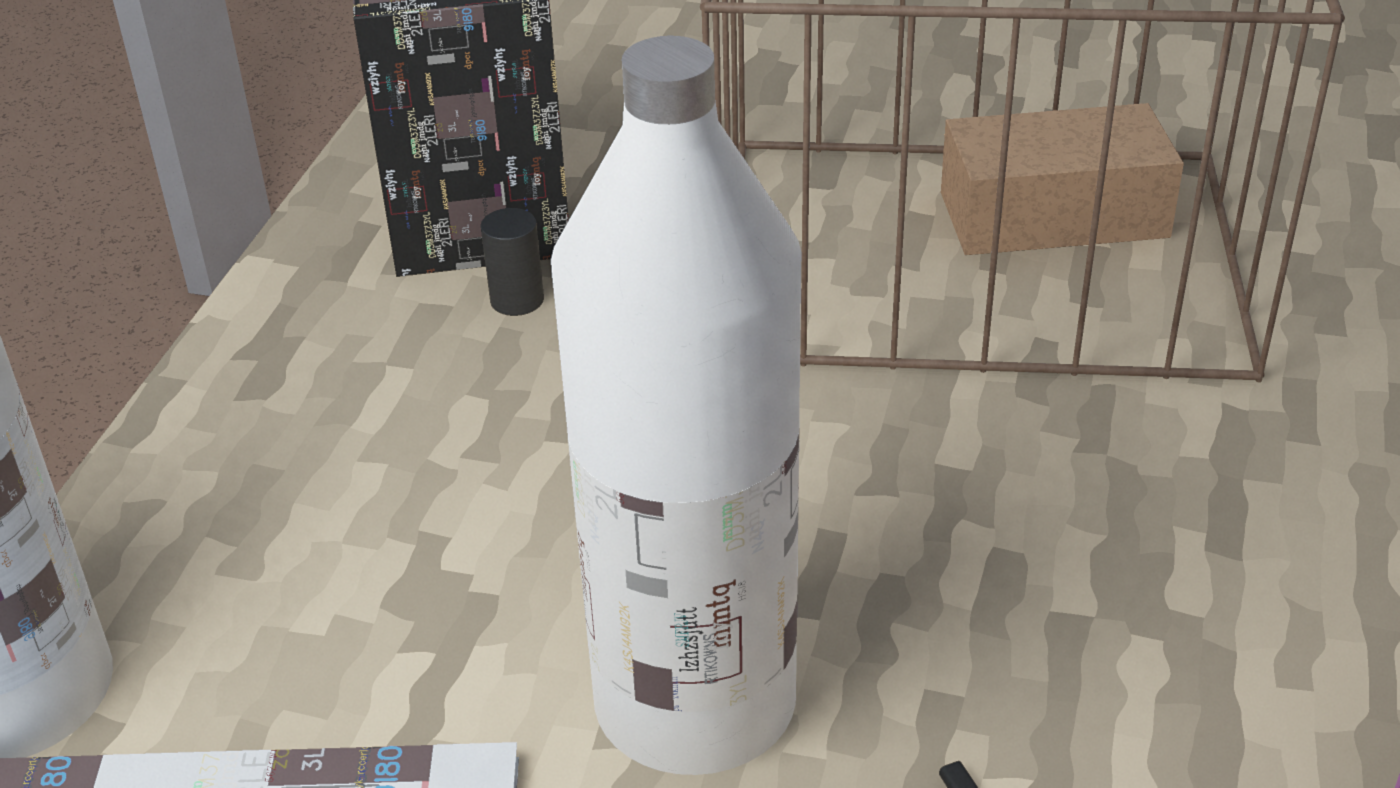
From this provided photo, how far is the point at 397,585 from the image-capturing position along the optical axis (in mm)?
836

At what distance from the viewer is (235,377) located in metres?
0.958

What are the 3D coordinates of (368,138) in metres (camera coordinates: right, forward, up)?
(-0.211, 1.141, 0.162)

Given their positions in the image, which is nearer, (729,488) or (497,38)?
(729,488)

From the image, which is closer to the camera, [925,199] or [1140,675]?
[1140,675]

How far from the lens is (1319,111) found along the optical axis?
0.829m

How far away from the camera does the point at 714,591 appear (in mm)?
679

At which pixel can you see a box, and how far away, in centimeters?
(1060,178), 99.9 centimeters

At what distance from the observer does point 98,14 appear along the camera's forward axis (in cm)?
269.3

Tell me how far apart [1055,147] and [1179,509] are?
0.250 m

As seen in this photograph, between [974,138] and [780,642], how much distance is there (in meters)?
0.409

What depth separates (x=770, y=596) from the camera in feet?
2.293

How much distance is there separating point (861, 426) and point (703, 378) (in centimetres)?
31.3

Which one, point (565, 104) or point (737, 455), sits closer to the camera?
point (737, 455)

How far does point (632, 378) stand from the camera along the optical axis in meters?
0.615

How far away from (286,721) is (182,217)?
139.4cm

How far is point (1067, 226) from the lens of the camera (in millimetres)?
1020

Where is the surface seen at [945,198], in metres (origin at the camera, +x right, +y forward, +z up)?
(0.145, 1.063, 0.116)
